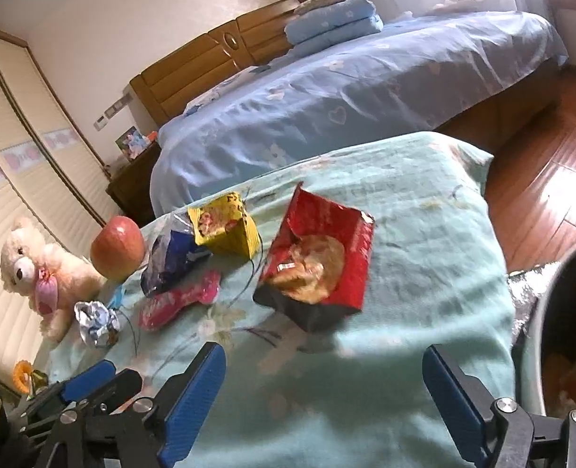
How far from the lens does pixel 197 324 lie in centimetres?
22.6

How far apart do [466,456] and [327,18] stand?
173.0 centimetres

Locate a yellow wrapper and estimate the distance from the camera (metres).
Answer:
(226,227), 0.241 metres

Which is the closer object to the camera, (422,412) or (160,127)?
(422,412)

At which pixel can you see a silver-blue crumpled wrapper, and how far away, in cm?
(96, 323), 26.7 cm

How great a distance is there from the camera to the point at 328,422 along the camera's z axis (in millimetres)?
119

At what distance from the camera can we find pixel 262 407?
14.0 cm

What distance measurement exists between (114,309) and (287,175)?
0.28 m

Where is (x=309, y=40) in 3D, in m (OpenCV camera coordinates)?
(0.086, -1.107, 1.386)

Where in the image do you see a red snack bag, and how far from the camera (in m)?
[320, 264], 0.156 m

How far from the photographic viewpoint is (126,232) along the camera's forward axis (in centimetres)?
36.5

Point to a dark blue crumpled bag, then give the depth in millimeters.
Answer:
[172, 257], 274 millimeters

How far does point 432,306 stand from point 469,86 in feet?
2.49

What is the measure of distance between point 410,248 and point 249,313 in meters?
0.12

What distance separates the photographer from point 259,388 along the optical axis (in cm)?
14.9

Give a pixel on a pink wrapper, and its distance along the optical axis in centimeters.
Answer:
[179, 305], 24.5 centimeters

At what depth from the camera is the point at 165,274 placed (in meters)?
0.28

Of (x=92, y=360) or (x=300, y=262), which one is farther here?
(x=92, y=360)

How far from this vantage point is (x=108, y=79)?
5.873 ft

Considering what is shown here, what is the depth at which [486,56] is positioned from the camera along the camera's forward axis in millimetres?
586

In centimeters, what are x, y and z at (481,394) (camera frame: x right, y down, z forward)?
(5.9, 4.8, 6.5)

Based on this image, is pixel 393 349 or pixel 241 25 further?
pixel 241 25
